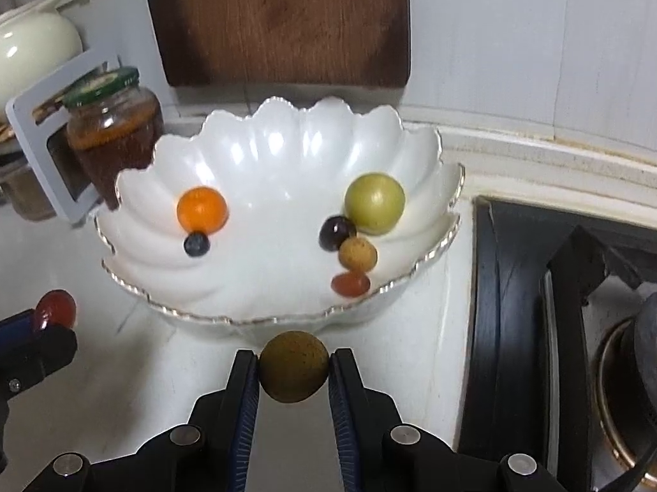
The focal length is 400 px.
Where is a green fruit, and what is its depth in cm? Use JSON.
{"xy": [374, 200], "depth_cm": 28.8}
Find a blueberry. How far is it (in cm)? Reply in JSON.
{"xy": [335, 229], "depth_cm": 29.4}
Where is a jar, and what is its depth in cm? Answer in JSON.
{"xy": [115, 125], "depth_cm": 32.6}
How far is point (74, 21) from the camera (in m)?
0.406
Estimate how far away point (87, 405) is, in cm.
24.1
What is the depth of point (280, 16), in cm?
31.5
